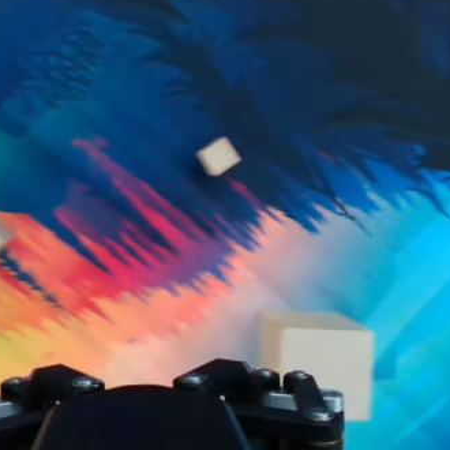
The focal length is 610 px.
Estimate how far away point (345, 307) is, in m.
0.462
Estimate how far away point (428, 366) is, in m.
0.469
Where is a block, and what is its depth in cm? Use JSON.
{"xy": [217, 156], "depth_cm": 43.0}
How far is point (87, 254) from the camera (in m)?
0.447
